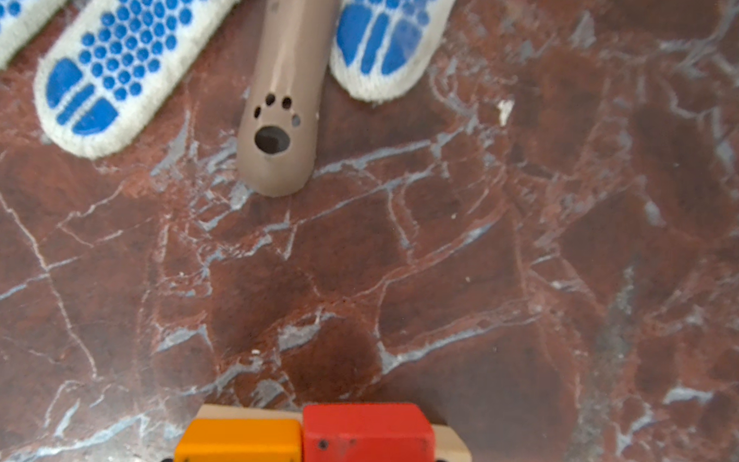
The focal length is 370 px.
the spot at (688, 29) or the spot at (223, 348) nearer to camera

spot at (223, 348)

Find the depth of the spot at (738, 28). Measure in centimeters. Leave out the unit.

13.1

Report the point-to-point distance between the spot at (223, 348) and the spot at (376, 96). Measure in centimeters. Leave out the unit.

7.9

Say whether the spot at (372, 0) is located less than 4.6 centimeters from the camera that shot this.

No

quick q: the spot at (376, 96) under 18 centimeters from the cam?

Yes

The spot at (372, 0) is how far from the spot at (738, 28) (centimeters)? Leave out the unit.

10.5

